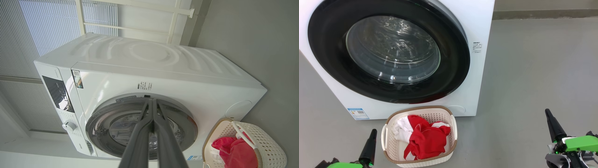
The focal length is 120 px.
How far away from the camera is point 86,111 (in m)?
0.454

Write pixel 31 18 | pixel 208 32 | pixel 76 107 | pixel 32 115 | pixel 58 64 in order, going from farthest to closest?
pixel 32 115, pixel 31 18, pixel 208 32, pixel 76 107, pixel 58 64

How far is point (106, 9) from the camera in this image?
1.025 m

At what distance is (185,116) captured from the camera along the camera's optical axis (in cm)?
41.5

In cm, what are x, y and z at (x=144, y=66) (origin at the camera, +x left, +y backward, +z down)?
(1.6, -41.5, -6.2)

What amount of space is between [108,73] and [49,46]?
1.309m

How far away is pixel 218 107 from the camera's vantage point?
1.445 feet

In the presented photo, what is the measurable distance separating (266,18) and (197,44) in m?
0.590

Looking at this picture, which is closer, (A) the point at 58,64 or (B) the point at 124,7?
(A) the point at 58,64

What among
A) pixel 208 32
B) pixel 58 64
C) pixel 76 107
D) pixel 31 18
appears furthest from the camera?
pixel 31 18

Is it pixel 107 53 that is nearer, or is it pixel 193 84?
pixel 193 84

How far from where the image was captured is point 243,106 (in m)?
0.440

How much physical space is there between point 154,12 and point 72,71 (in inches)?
38.06

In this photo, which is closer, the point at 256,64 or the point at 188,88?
the point at 188,88

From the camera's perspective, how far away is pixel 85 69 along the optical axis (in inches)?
14.04

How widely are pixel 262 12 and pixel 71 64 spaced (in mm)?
768

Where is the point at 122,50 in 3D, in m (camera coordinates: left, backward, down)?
(0.118, -0.513, -0.152)

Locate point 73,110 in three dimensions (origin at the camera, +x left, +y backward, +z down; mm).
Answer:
(301, -454, 106)

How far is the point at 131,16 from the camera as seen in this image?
3.463 ft

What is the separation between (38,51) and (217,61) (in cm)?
170.4

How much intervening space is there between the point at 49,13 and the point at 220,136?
1.631 metres

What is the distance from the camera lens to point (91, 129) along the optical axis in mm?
451

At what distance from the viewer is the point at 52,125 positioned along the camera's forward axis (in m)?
1.818
